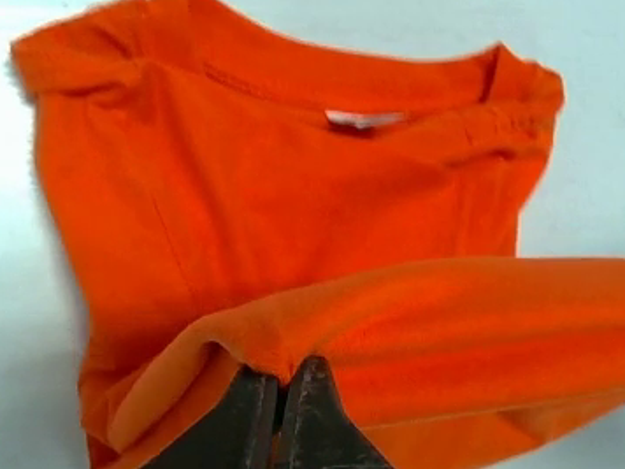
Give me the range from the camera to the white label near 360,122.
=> 33.3 centimetres
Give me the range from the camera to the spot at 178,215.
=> 29.8 centimetres
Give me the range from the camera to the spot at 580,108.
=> 39.4 centimetres
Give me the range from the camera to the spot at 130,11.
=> 28.5 centimetres
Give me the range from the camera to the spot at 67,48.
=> 27.6 centimetres
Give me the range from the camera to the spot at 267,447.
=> 9.1 centimetres
